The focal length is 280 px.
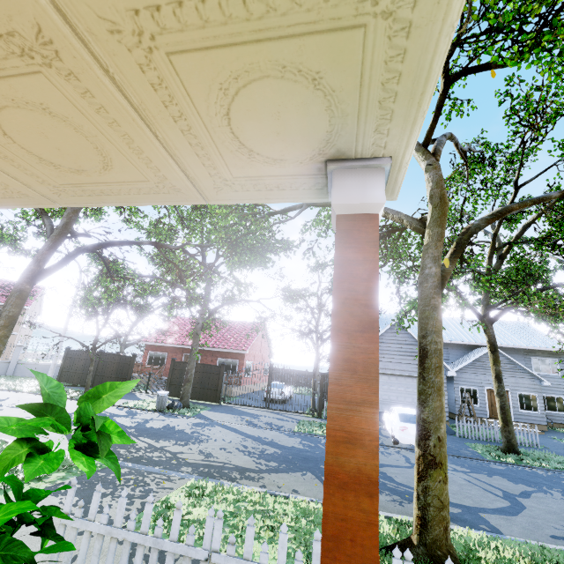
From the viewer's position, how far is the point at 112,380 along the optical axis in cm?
2055

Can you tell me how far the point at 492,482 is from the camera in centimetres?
921

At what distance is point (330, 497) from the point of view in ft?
2.78

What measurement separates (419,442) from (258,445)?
731 centimetres

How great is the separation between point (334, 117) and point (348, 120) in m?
0.05

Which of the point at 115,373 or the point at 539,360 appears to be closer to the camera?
the point at 115,373

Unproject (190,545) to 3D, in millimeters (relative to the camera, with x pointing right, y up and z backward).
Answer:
(-1021, -2954, -3156)

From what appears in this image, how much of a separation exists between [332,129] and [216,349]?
25491 mm

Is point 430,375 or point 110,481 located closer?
point 430,375

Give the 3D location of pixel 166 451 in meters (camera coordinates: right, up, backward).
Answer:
(-3.72, -5.45, -9.06)

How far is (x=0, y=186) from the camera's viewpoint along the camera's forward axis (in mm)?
1611

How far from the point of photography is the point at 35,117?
1090 millimetres

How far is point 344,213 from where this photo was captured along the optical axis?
44.0 inches

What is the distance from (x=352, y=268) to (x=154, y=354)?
95.5ft

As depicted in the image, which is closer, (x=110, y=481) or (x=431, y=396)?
(x=431, y=396)

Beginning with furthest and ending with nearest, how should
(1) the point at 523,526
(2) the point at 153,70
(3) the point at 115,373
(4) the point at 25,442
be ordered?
(3) the point at 115,373 → (1) the point at 523,526 → (4) the point at 25,442 → (2) the point at 153,70

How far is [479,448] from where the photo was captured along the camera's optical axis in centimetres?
1348

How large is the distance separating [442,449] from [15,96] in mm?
6611

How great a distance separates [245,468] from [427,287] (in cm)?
720

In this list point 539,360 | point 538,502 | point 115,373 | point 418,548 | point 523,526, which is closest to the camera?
point 418,548

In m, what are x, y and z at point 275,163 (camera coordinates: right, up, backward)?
(-0.03, 0.51, -1.21)

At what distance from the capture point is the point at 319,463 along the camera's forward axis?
9.34 meters

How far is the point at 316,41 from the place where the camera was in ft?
2.44
